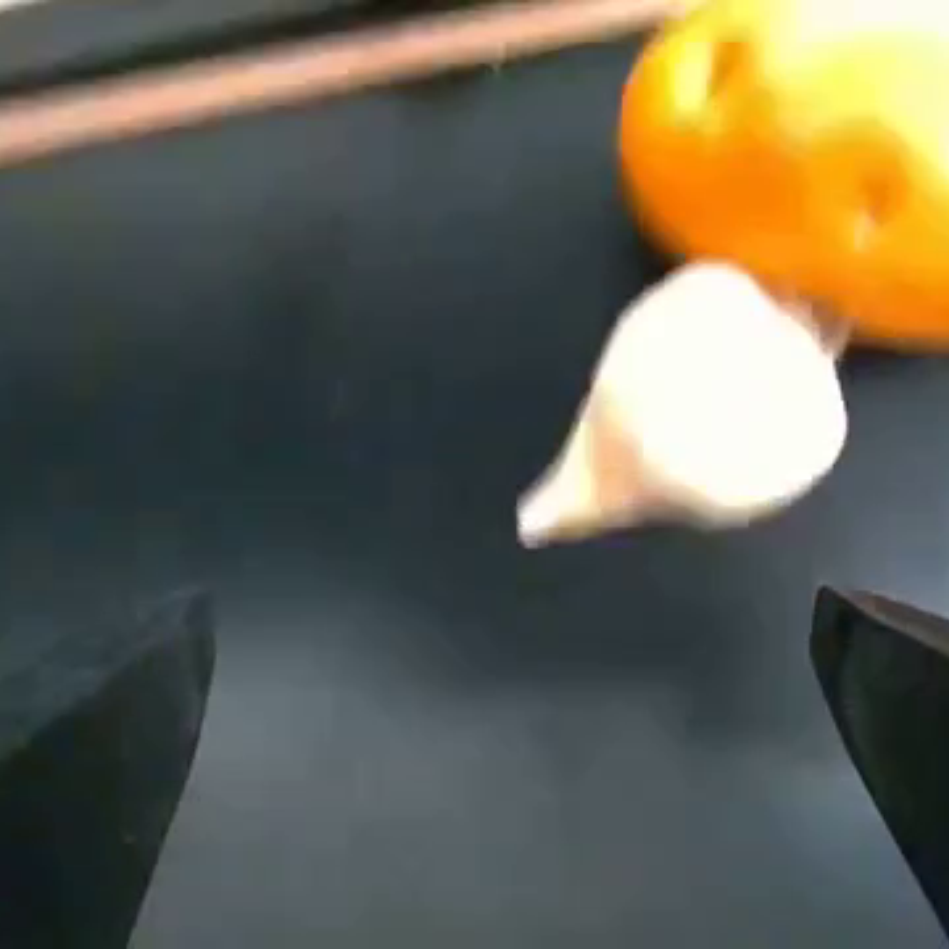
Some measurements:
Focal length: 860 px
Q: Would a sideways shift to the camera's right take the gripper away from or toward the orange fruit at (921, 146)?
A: Toward
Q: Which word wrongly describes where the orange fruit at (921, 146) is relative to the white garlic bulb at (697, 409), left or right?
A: Left
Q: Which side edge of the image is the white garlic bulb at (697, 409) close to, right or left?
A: Right
